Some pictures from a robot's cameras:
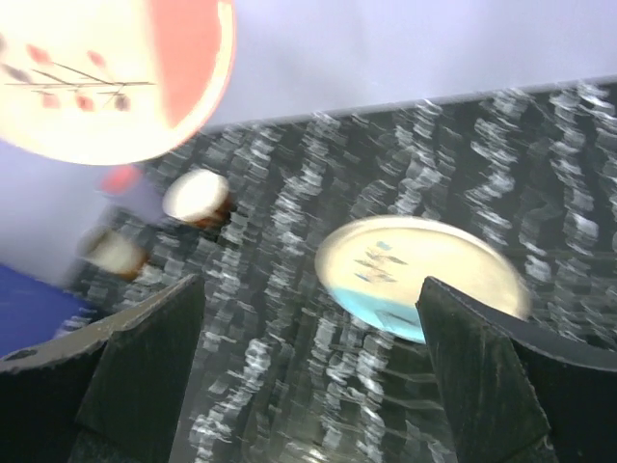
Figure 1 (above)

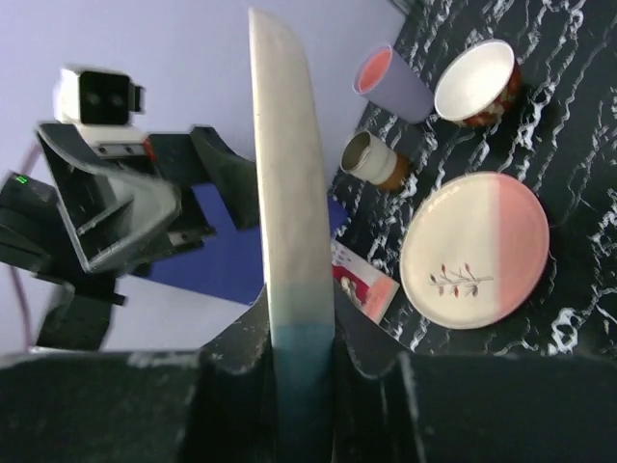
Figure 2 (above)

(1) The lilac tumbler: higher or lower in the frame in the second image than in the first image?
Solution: higher
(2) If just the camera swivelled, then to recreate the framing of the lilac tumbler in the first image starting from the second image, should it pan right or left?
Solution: right
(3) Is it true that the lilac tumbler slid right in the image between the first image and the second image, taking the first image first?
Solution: yes
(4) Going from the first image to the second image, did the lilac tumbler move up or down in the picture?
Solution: up
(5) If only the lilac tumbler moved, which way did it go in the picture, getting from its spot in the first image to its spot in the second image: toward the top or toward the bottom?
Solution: toward the top
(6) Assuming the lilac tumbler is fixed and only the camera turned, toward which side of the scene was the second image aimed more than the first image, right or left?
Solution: left
